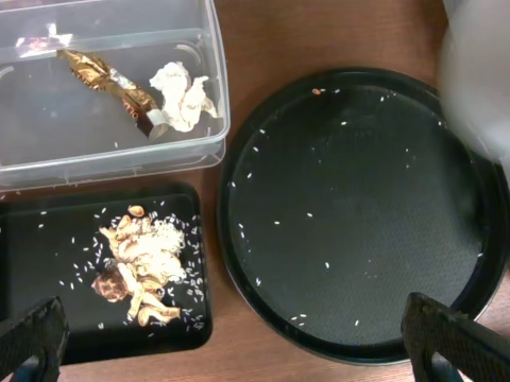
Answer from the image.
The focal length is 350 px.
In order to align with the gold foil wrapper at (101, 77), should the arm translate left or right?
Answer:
left
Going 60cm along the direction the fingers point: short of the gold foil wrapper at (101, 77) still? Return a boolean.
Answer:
false
